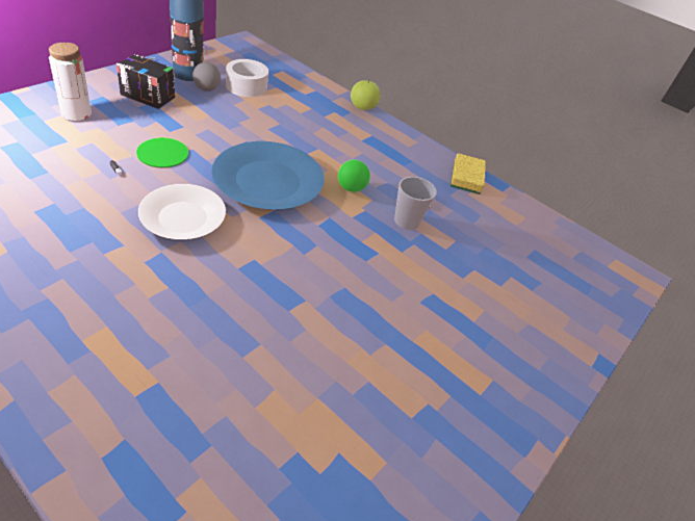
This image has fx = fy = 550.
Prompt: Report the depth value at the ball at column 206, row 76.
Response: ~127.9 centimeters

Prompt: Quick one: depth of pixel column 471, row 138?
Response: ~268.5 centimeters

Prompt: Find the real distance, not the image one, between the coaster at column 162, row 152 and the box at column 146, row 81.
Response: ~20.2 centimeters

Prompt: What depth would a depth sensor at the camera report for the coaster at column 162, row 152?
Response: ~112.0 centimeters

